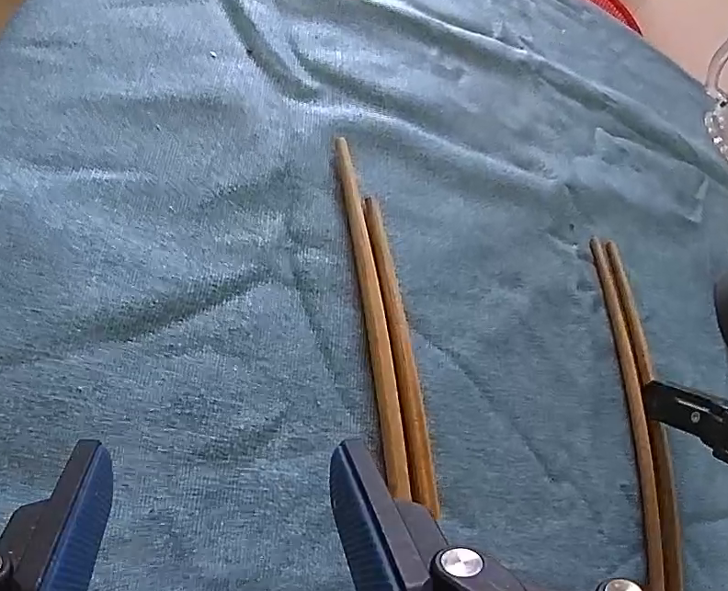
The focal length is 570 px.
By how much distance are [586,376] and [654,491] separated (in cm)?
7.0

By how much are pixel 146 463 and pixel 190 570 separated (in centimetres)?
3.6

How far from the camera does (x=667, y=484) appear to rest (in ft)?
0.82

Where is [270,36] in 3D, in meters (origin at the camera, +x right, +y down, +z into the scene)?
(-0.042, -0.133, 0.266)

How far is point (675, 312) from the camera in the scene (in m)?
0.32

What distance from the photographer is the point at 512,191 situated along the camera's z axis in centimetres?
29.0

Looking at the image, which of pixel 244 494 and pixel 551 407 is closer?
pixel 244 494

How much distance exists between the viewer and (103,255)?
0.584 ft

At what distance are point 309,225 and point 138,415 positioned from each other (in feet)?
0.33

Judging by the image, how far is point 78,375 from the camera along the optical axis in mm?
157

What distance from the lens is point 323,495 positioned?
17.8cm

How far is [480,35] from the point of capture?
0.36 meters

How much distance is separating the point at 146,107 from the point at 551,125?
0.25 meters

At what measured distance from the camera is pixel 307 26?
0.928 feet

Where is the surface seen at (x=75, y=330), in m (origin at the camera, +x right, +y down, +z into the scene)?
(-0.091, 0.011, 0.163)

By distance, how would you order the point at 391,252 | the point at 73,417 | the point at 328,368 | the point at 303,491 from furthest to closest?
1. the point at 391,252
2. the point at 328,368
3. the point at 303,491
4. the point at 73,417

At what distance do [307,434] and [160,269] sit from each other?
0.08 meters

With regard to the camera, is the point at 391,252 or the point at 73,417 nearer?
the point at 73,417

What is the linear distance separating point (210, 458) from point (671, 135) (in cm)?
46.0

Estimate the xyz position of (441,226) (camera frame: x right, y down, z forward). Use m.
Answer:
(0.036, -0.031, 0.255)

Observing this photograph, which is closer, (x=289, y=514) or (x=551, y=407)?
(x=289, y=514)

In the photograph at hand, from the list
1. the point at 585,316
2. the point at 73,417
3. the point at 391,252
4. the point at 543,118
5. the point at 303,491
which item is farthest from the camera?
the point at 543,118

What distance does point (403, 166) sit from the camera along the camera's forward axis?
262mm
